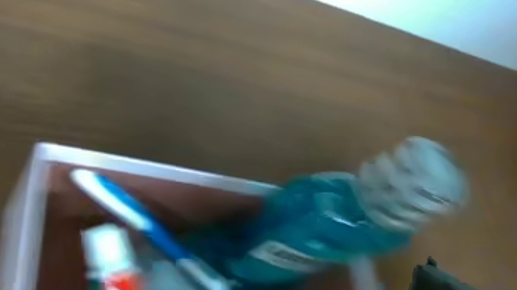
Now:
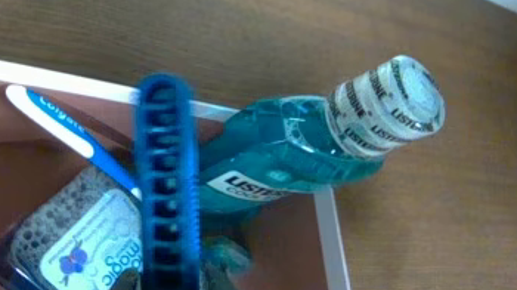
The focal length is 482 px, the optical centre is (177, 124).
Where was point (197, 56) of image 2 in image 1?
[236, 135]
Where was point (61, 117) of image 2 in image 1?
[124, 197]
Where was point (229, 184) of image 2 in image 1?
[269, 253]
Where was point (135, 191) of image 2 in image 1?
[183, 263]
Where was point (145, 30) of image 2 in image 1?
[189, 113]
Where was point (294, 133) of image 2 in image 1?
[329, 207]
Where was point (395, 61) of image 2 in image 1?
[412, 141]
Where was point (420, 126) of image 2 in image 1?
[440, 199]
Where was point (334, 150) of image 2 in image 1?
[366, 221]
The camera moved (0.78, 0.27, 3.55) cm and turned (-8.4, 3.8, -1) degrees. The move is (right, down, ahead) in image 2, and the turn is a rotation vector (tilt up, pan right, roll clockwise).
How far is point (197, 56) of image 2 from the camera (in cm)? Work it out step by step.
Match in image 1: (236, 135)
Lens distortion: small
With the camera's turn undone = (236, 135) rotated by (8.4, -3.8, 1) degrees = (204, 65)
Parallax in y = 65 − 56 = 9 px, too small to triangulate
Depth ≈ 37.4 cm
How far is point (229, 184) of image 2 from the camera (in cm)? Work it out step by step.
Match in image 1: (269, 253)
Lens distortion: small
With the camera's turn undone = (269, 253) rotated by (8.4, -3.8, 1) degrees = (233, 180)
Parallax in x = 233 − 229 = 4 px, too small to triangulate
Depth ≈ 23.3 cm
